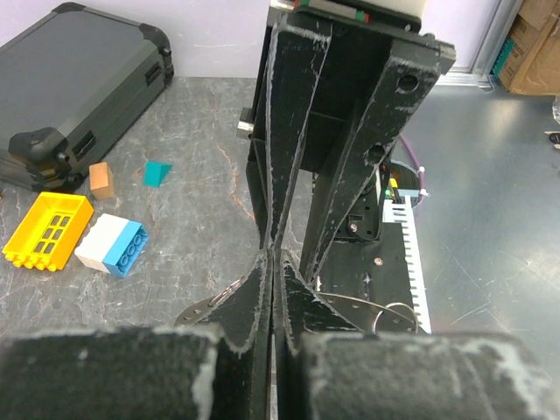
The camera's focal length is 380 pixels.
What's the depth of the surface at [102, 251] in this frame? In cm, please. Tell me briefly.
The surface at [102, 251] is at a depth of 45.3cm.
Now find how far the surface at [507, 69] is from the surface at [231, 172]. In cm, please. Use a full sentence.
The actual distance between the surface at [231, 172] and the surface at [507, 69] is close to 51.1cm.
Which object lies further away from the lens, the surface at [80, 192] or the surface at [299, 104]? Use a full sentence.
As for the surface at [80, 192] and the surface at [299, 104], the farther away is the surface at [80, 192].
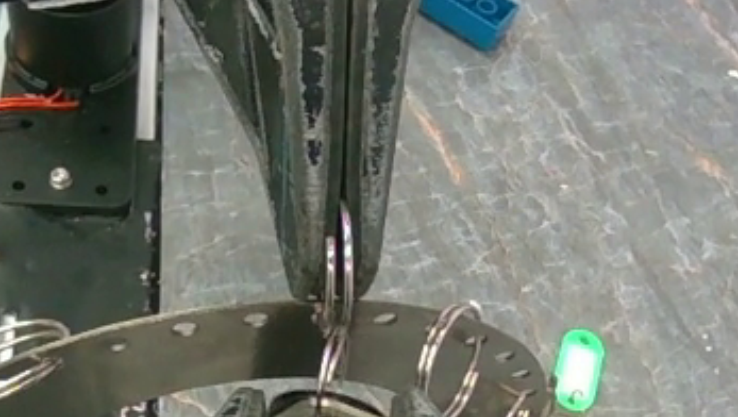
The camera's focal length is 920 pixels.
What's the depth of the surface at [286, 315] in this frame? In cm, please. Tell me briefly.
The surface at [286, 315] is at a depth of 15.1cm.
Now find how far the surface at [651, 130] is from the surface at [653, 45]. In cm, please. Use a full sentence.
The actual distance between the surface at [653, 45] and the surface at [651, 130] is close to 8.1cm.
Which object lies further away from the lens, the surface at [651, 130] or the surface at [237, 220]? Use a full sentence.
As for the surface at [651, 130] and the surface at [237, 220], the farther away is the surface at [651, 130].
